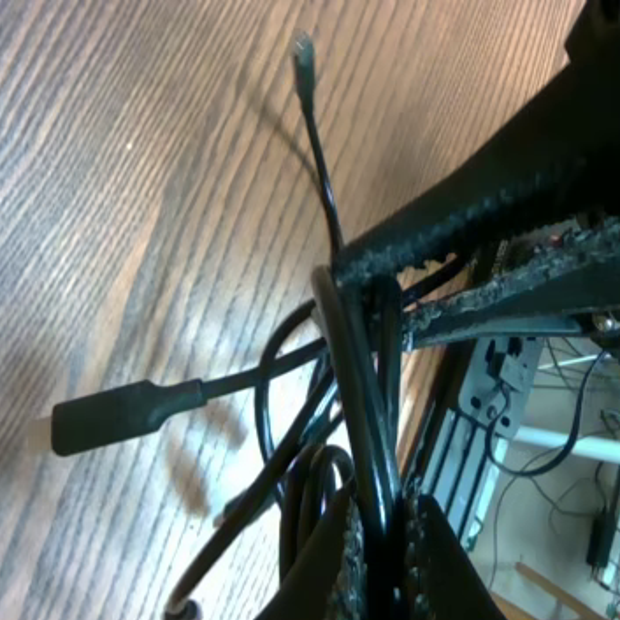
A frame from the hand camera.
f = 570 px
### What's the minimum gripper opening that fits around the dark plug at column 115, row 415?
22 millimetres

